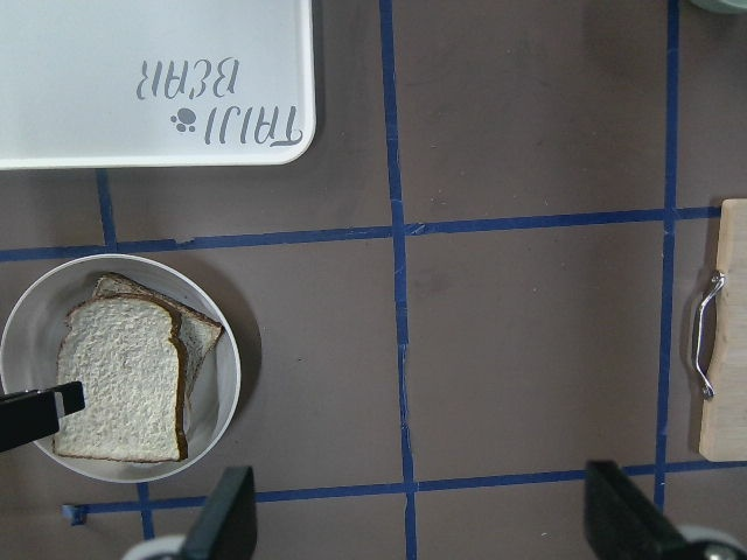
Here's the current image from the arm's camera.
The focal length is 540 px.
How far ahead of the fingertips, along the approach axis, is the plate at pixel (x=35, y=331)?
Approximately 30 cm.
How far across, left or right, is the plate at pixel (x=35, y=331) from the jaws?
30 cm left.
